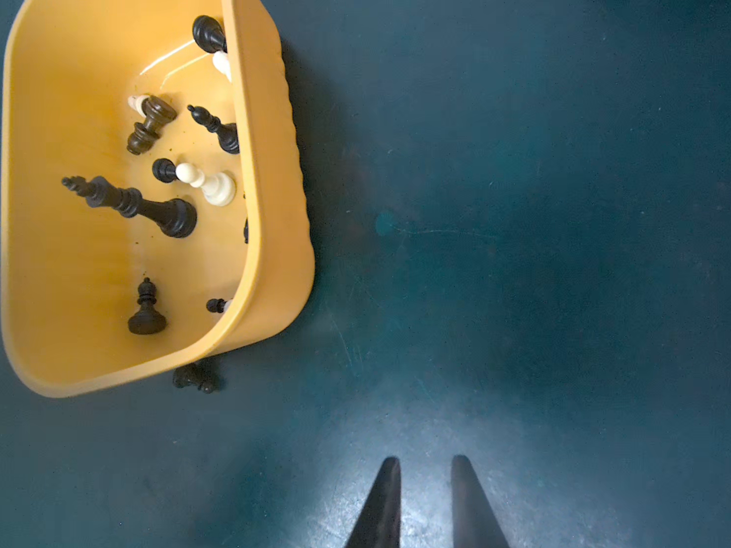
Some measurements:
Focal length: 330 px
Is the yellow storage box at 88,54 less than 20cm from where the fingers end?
no

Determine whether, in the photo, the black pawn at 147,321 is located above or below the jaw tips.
above

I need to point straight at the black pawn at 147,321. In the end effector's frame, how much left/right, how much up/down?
left 17.9cm, down 2.8cm

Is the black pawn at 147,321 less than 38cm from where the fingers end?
yes

